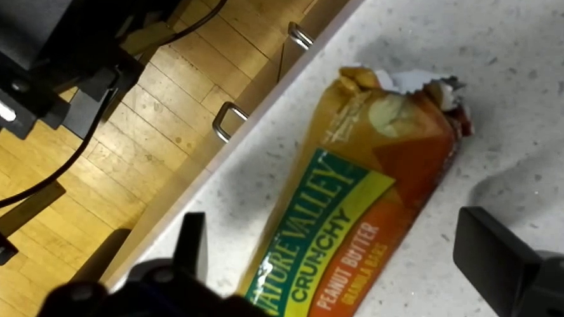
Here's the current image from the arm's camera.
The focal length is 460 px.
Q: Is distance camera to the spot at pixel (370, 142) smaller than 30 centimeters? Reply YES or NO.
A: YES.
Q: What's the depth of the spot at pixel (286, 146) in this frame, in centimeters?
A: 16.3 centimeters.
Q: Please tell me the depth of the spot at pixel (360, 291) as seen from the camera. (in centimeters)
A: 15.1 centimeters.
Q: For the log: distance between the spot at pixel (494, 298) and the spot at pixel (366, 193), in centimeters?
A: 4.7 centimeters.
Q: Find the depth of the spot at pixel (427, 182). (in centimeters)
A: 13.9 centimeters.
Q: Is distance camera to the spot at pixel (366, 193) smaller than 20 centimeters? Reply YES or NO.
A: YES.
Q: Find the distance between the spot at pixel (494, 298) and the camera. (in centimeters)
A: 13.8 centimeters.
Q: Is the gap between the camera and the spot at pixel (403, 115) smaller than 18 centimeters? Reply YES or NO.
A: YES.
